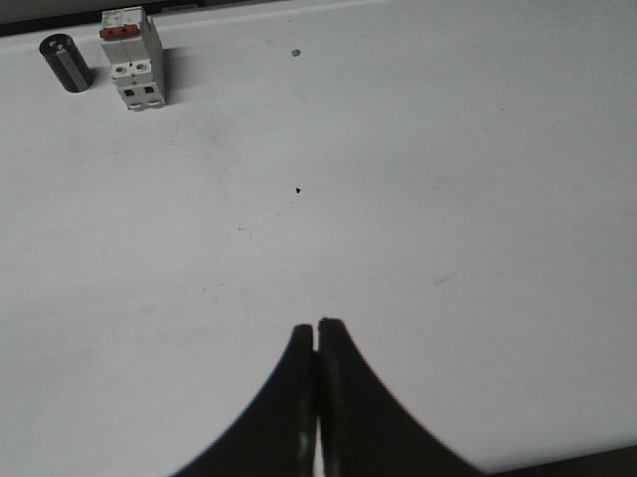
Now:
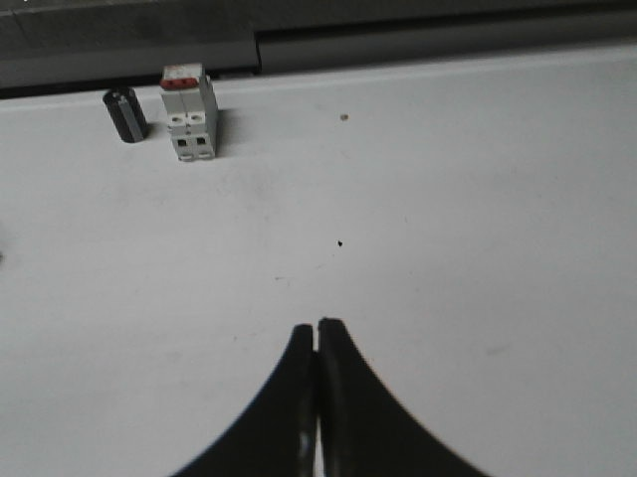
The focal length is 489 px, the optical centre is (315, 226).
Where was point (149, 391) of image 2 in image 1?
[129, 344]
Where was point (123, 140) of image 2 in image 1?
[67, 90]
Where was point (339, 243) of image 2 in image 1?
[297, 190]
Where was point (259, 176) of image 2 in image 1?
[213, 123]
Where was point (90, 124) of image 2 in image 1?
[29, 73]
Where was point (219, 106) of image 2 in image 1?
[164, 46]
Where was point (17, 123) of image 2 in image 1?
out of view
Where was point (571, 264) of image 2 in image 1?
[511, 197]
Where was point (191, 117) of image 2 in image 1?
[136, 67]
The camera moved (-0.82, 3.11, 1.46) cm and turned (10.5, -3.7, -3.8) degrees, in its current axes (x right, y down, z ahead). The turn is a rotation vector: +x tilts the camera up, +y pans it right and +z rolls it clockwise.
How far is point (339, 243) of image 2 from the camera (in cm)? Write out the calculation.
In image 1: (297, 190)
Lens distortion: small
With the camera's turn undone = (297, 190) rotated by (-10.5, 3.7, 3.8) degrees = (328, 280)
Parallax in y = 280 - 243 = 37 px
Pixels from centre = 280 - 226 = 54 px
Depth = (focal length * move down - pixels from centre * move ahead) / parallax = (489 * 3.11 - 54 * 1.46) / 37 = (1520.79 - 78.84) / 37 = 1441.95 / 37 = 39.0 cm
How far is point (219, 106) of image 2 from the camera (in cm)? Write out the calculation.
In image 1: (164, 46)
Lens distortion: small
With the camera's turn undone = (164, 46) rotated by (-10.5, 3.7, 3.8) degrees = (213, 137)
Parallax in y = 137 - 106 = 31 px
Pixels from centre = 137 - 226 = -89 px
Depth = (focal length * move down - pixels from centre * move ahead) / parallax = (489 * 3.11 - (-89) * 1.46) / 31 = (1520.79 - (-129.94)) / 31 = 1650.73 / 31 = 53.2 cm
